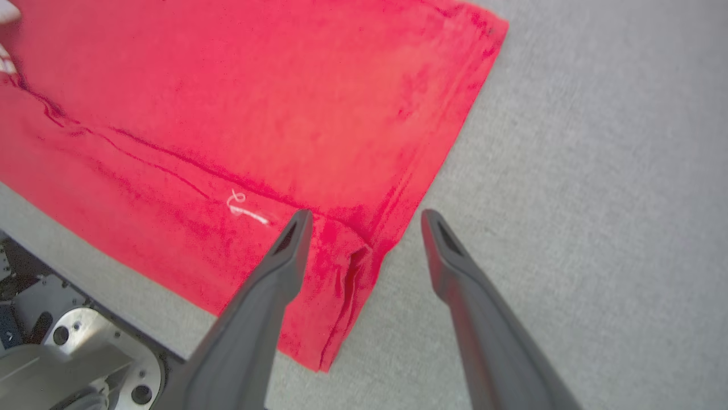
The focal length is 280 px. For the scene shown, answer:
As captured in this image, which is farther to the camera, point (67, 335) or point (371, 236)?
point (67, 335)

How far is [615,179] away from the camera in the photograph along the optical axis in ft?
0.59

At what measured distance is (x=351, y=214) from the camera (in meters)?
0.17

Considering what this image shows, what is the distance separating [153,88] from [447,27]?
19.7cm

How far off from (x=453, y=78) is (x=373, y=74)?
0.168 ft

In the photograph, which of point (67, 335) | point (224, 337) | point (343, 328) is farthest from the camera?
point (67, 335)

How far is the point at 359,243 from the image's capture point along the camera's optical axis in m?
0.16

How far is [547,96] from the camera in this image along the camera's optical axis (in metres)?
0.18

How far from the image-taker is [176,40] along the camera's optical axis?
0.18 metres

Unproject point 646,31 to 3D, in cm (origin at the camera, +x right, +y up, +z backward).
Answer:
(21.7, 13.1, -20.0)

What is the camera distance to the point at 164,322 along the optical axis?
184 mm

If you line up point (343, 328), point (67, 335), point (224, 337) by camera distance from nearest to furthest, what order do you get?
point (224, 337) → point (343, 328) → point (67, 335)

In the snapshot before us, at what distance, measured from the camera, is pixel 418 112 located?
0.18m

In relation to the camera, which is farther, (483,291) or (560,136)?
(560,136)

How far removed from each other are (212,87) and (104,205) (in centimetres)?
10.2

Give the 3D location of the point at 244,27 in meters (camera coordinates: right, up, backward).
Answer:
(-0.077, 0.115, -0.181)

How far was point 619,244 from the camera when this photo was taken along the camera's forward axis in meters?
0.18

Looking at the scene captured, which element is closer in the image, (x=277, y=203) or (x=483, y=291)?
(x=483, y=291)

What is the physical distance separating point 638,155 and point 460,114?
12.9 centimetres

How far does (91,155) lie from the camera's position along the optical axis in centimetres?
17.4

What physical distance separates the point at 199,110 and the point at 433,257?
17.0 centimetres

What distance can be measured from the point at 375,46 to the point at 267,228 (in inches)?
5.26

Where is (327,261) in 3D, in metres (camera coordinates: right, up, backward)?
(-0.020, -0.034, -0.161)
